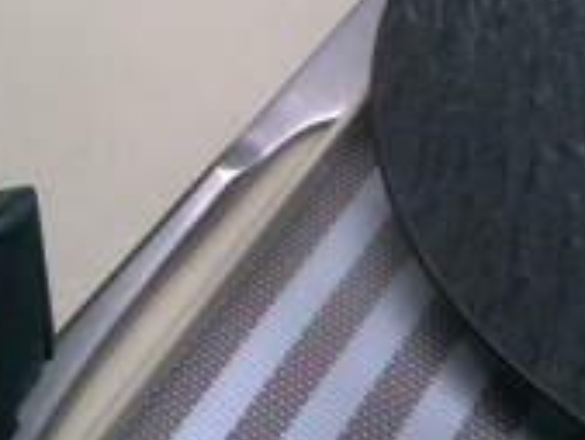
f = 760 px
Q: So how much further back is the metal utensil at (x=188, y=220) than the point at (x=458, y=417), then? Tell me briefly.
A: Close to 3.6 centimeters.
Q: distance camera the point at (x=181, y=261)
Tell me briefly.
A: I'd estimate 21.5 centimeters.
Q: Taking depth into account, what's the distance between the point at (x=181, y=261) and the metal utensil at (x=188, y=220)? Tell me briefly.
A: Straight line: 1.2 centimeters.
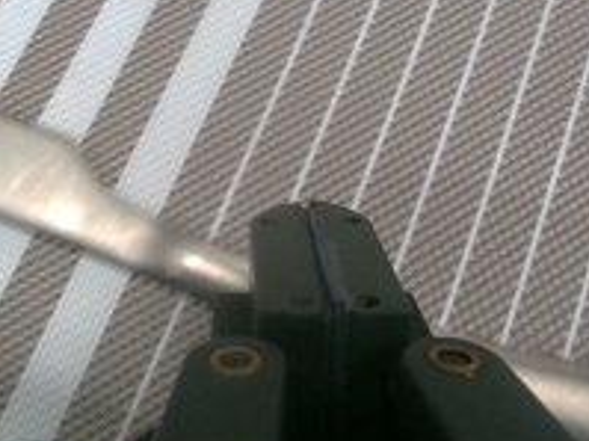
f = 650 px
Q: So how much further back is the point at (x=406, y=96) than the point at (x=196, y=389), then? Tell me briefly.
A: Close to 8.2 centimeters.
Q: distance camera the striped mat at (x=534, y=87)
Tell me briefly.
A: I'd estimate 15.0 centimeters.
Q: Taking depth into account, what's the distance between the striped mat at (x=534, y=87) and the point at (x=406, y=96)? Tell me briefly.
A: Straight line: 2.9 centimeters.
